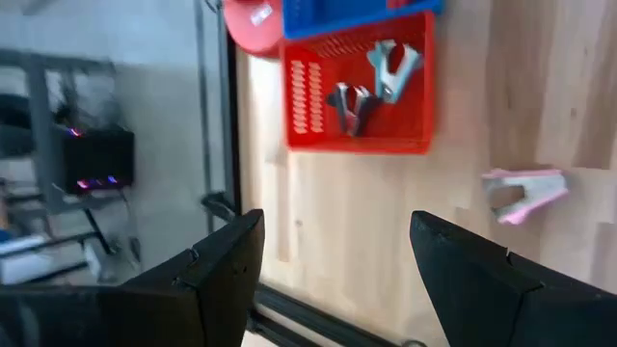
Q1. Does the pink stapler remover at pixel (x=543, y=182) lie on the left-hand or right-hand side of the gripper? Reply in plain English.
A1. The lateral correction needed for the pink stapler remover at pixel (x=543, y=182) is to the right.

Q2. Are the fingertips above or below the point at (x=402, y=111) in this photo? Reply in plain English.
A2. In the photo, the fingertips are below the point at (x=402, y=111).

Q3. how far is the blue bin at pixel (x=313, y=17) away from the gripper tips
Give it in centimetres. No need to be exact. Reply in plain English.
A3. The blue bin at pixel (x=313, y=17) is located 30 centimetres from the end effector's fingertips.

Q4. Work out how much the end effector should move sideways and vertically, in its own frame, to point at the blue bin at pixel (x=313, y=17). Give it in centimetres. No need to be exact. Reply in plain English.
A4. In the tool frame, pointing the fingers straight at the blue bin at pixel (x=313, y=17) calls for a shift of 1 centimetre left and 10 centimetres up.

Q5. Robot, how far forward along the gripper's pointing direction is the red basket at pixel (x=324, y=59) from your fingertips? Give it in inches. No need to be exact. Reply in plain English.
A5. The approach-axis offset between the TCP and the red basket at pixel (x=324, y=59) is 11 inches.

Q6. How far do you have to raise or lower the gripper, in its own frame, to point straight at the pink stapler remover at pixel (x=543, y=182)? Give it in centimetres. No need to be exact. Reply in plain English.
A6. For the arm to point straight at the pink stapler remover at pixel (x=543, y=182), its up/down shift in the gripper's own frame is 3 centimetres down.

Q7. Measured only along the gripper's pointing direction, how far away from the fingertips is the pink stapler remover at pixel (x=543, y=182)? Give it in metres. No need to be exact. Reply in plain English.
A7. Along where the gripper points, the separation between its tips and the pink stapler remover at pixel (x=543, y=182) is 0.14 metres.

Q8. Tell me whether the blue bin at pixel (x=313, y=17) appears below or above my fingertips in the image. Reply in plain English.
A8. In the image, the blue bin at pixel (x=313, y=17) is above the fingertips.

